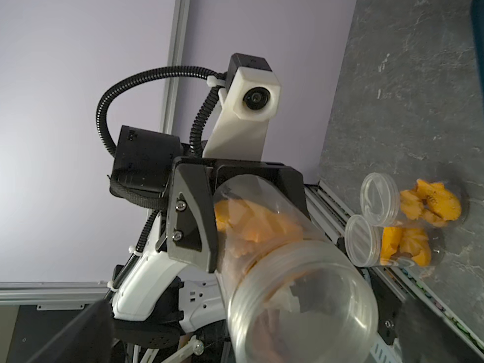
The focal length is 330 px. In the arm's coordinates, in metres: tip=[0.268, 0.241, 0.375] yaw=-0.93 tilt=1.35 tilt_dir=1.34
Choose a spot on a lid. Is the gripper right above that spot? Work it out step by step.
Lid: at (362, 236)
Where the gripper would land: right of the picture
Offset right in the picture ≈ -0.289 m
Offset up in the picture ≈ 0.058 m
Picture right, in the arm's axes = (cos(yaw), sin(yaw)) = (cos(-0.93), sin(-0.93)) = (0.598, -0.802)
Picture up, in the arm's axes = (-sin(yaw), cos(yaw)) = (0.802, 0.598)
Move = offset right × picture right + offset up × picture up = -0.289 × (0.598, -0.802) + 0.058 × (0.802, 0.598) = (-0.126, 0.266) m
Target = tip + move = (0.268, 0.241) + (-0.126, 0.266) = (0.142, 0.507) m
Distance to move = √((-0.126)² + 0.266²) = 0.294 m
Lined up (within 0.02 m)? 0.294 ≥ 0.02, so no
